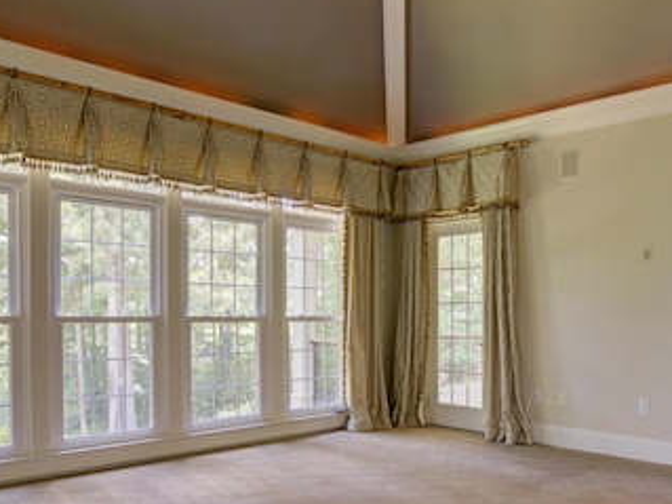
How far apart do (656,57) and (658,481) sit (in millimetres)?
3067

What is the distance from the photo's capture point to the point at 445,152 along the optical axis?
612cm

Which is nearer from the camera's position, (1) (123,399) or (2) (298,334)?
(1) (123,399)

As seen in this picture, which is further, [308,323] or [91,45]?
[308,323]

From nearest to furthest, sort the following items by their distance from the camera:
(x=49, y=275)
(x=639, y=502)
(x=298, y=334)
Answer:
1. (x=639, y=502)
2. (x=49, y=275)
3. (x=298, y=334)

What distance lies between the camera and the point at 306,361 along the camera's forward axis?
6.07 m

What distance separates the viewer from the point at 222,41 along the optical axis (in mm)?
5100

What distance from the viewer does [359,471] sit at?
445cm

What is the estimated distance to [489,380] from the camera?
17.3ft

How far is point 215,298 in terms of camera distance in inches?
218

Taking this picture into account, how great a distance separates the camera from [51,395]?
15.4 feet

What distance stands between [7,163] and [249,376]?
237 centimetres

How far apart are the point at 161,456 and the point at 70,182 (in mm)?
2137

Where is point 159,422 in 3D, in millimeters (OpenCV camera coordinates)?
(-1356, 1376, 5145)

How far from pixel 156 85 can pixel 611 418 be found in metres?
4.36

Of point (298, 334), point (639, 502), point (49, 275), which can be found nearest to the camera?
point (639, 502)

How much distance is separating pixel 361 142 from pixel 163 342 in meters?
2.65

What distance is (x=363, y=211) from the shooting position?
625cm

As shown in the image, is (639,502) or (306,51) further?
(306,51)

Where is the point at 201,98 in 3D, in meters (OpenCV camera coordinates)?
(-0.99, -1.18, 5.34)

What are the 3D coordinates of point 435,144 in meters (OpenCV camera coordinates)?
(1.01, -1.05, 6.14)

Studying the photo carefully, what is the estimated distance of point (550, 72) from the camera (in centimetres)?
492

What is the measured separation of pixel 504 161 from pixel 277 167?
200 centimetres
